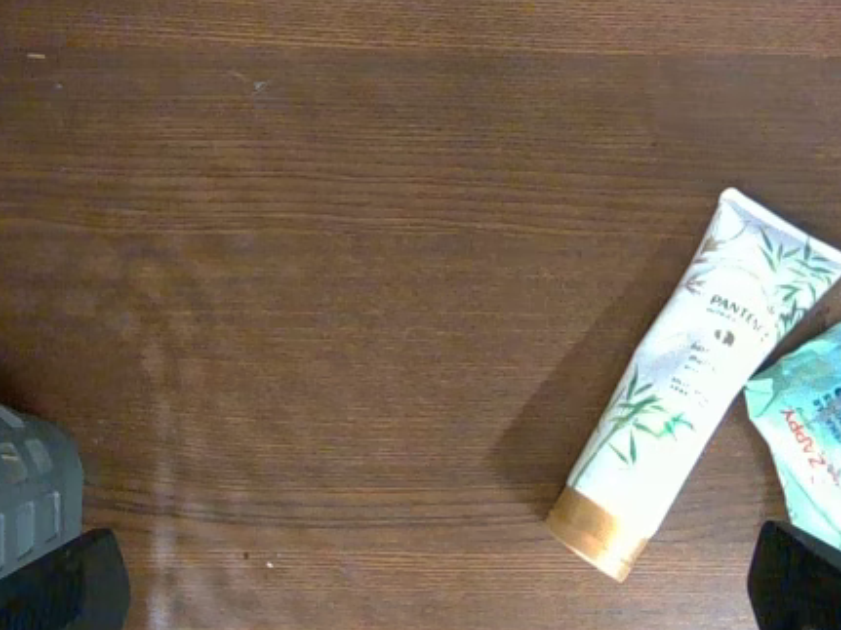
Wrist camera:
* **axial distance tip to the tube near (763,270):** 24.1 centimeters.
* **the tube near (763,270) lateral position vs fingertips:** Right 16.8 centimeters.
